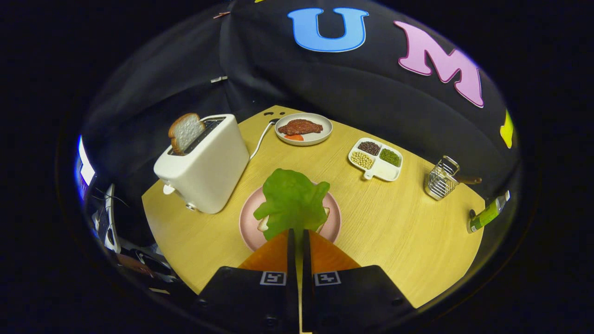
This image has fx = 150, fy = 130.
the pink plate at (247, 228) distance from lens = 267 millimetres.
distance the spot at pixel (321, 234) to the spot at pixel (429, 195) = 327 millimetres.
lens-to-toaster at (203, 163) distance = 231 millimetres.
3D dist the pink plate at (247, 228) to the toaster at (203, 163) = 163 millimetres.
depth to the spot at pixel (351, 191) = 352 millimetres.
foreground pick, the spot at pixel (282, 240) vs the spot at pixel (405, 263) = The spot at pixel (282, 240).
the spot at pixel (196, 165) depth estimate = 212 millimetres.
